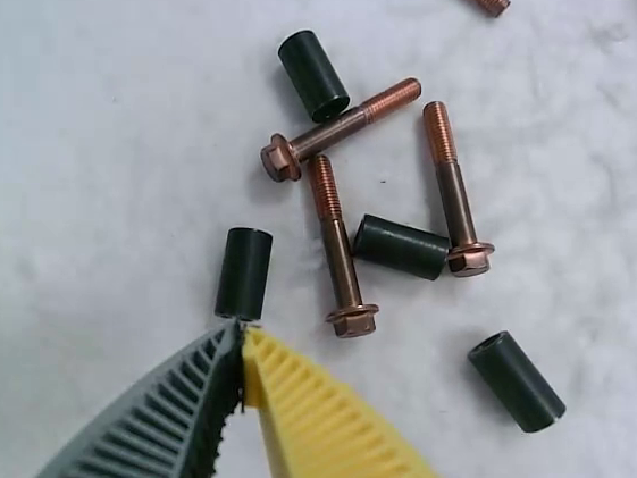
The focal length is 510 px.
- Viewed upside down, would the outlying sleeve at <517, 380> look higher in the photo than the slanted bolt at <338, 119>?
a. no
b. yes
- b
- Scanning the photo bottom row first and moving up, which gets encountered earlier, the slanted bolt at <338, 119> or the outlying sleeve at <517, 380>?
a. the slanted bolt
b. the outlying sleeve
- b
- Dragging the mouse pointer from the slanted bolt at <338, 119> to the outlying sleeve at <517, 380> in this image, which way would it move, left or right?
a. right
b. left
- a
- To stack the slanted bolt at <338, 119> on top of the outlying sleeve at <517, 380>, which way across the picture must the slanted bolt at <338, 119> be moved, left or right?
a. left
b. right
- b
